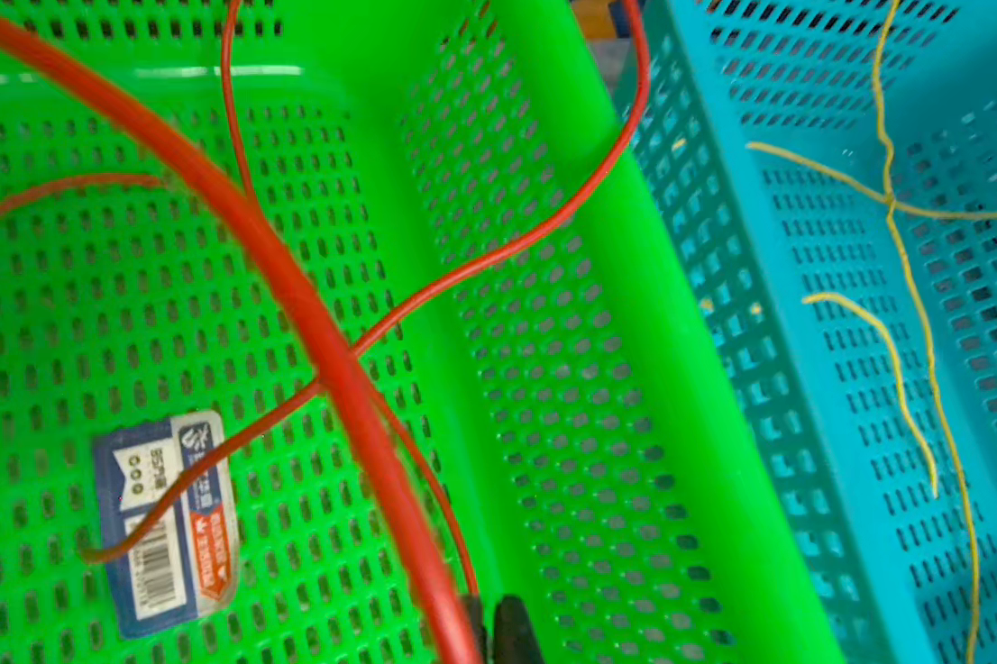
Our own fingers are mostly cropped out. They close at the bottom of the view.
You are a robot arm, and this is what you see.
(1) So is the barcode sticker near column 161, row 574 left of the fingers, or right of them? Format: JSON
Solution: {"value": "left"}
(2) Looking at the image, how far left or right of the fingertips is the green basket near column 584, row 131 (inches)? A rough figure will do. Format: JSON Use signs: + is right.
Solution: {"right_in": 1}
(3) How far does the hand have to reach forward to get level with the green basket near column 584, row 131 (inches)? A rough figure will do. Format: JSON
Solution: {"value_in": 4}
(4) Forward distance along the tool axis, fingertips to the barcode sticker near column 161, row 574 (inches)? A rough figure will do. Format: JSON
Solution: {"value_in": 2}
